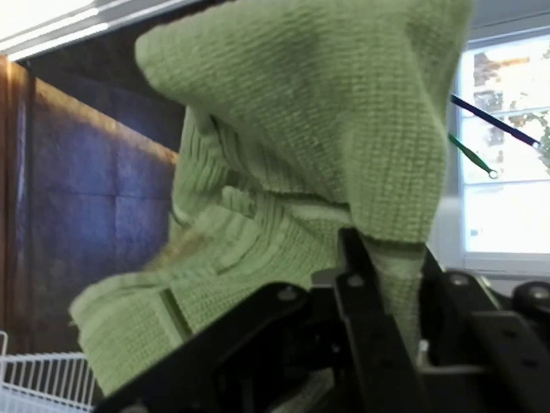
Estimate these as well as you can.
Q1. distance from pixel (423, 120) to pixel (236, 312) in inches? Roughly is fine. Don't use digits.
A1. Three inches.

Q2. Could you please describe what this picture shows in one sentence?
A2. A black robotic gripper is holding up a crumpled, light green ribbed cloth, with a bright window on the right, a dark panel on the left and part of a white wire rack at the lower left.

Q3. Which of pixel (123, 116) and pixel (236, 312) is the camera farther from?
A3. Pixel (123, 116).

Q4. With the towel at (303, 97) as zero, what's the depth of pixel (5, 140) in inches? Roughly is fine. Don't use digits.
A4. Thirty-six inches.

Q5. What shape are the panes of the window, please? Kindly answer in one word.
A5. Rectangular

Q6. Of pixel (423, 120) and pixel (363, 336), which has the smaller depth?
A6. Pixel (363, 336).

